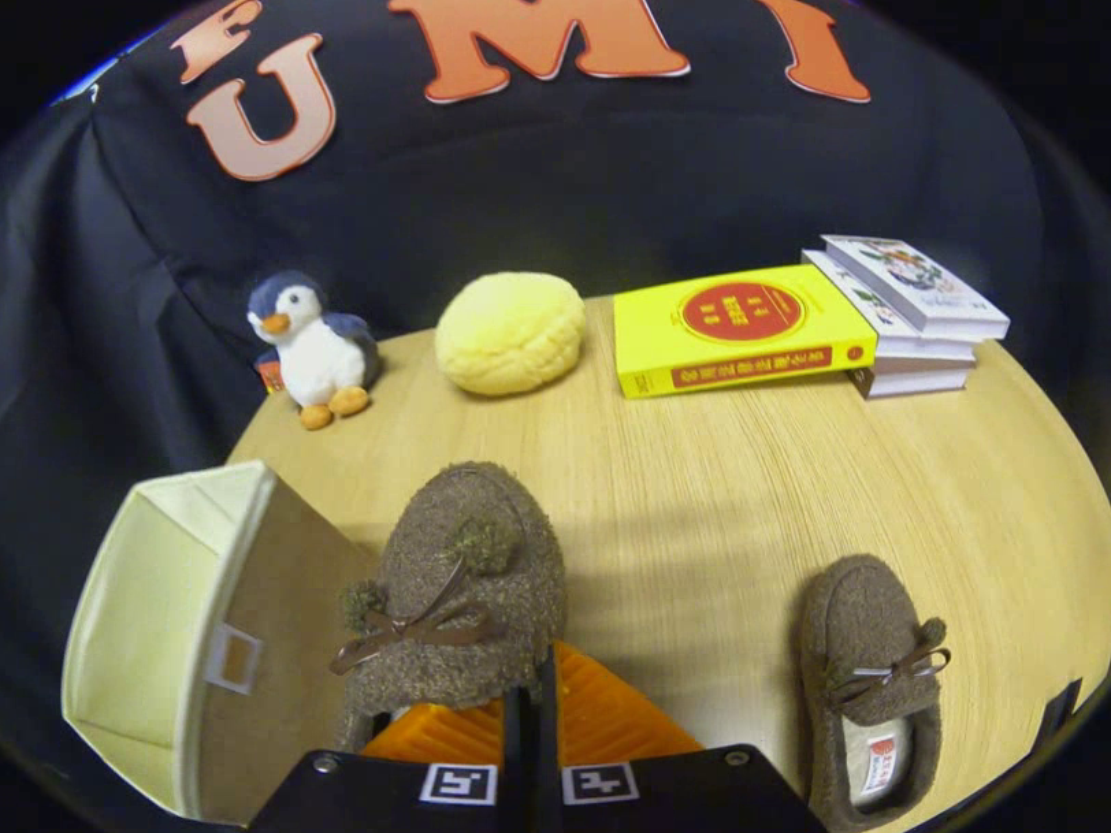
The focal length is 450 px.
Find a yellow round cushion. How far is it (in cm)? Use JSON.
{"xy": [509, 333], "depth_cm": 41.7}
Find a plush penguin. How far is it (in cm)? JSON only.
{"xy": [311, 349], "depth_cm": 50.0}
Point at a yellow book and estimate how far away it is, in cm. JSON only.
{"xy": [740, 327], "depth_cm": 39.0}
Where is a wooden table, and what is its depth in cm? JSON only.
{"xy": [712, 502], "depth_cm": 33.4}
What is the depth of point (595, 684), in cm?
10.8
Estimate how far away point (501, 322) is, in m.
0.415
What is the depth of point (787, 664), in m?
0.232
